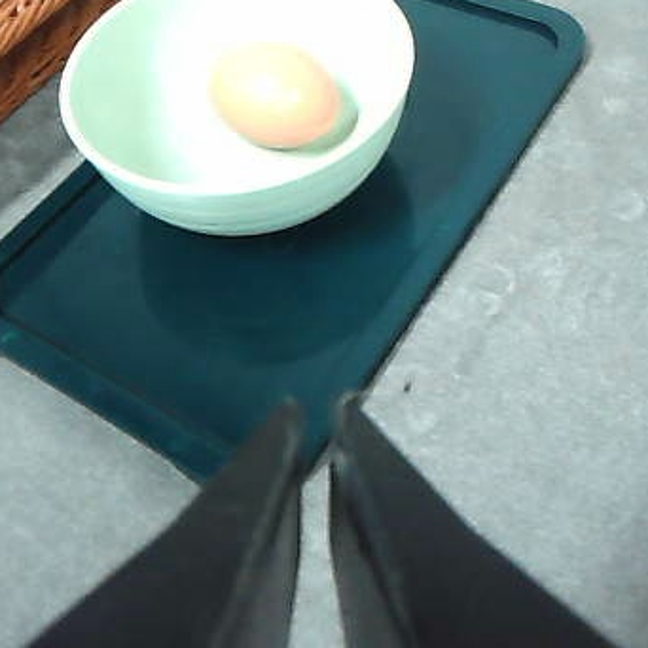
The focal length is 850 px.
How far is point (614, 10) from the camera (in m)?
0.411
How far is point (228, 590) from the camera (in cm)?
7.6
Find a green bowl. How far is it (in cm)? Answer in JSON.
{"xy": [165, 141], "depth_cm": 36.1}
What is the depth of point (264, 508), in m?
0.091
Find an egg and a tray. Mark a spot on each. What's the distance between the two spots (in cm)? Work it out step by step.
Egg: pixel (277, 97), depth ≈ 34.3 cm
Tray: pixel (260, 317), depth ≈ 32.1 cm
Offset in the image plane ≈ 8.6 cm
Depth offset = 34.3 - 32.1 = 2.2 cm
Distance = √(offset in the image plane² + depth offset²) = √(8.6² + 2.2²) = 8.9 cm
